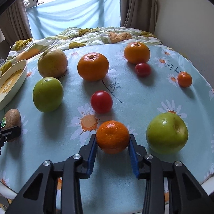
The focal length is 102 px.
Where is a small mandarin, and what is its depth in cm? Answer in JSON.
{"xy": [112, 136], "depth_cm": 9.7}
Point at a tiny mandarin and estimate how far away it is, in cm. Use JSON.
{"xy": [184, 79], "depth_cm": 16.4}
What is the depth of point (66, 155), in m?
0.119
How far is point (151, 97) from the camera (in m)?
0.165
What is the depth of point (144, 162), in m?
0.072
